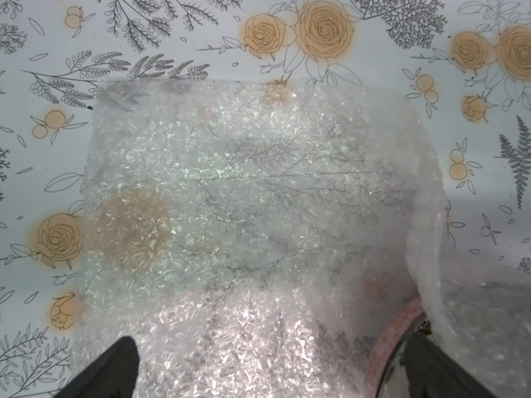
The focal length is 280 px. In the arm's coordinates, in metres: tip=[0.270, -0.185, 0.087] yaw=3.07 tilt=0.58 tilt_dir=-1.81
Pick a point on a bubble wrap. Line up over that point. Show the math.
Bubble wrap: pixel (262, 195)
Where the gripper would land: (254, 292)
Gap right in the picture ≈ 0.004 m
Gap up in the picture ≈ 0.055 m
Picture right, in the arm's axes = (cos(yaw), sin(yaw)) = (cos(3.07), sin(3.07)) = (-0.997, 0.072)
Picture up, in the arm's axes = (-sin(yaw), cos(yaw)) = (-0.072, -0.997)
Move = gap right × picture right + gap up × picture up = 0.004 × (-0.997, 0.072) + 0.055 × (-0.072, -0.997) = (-0.008, -0.055) m
Goal = tip + move = (0.270, -0.185) + (-0.008, -0.055) = (0.262, -0.240) m
Length of the move = √((-0.008)² + (-0.055)²) = 0.056 m
Lined up before the move (within 0.02 m)? 0.056 ≥ 0.02, so no
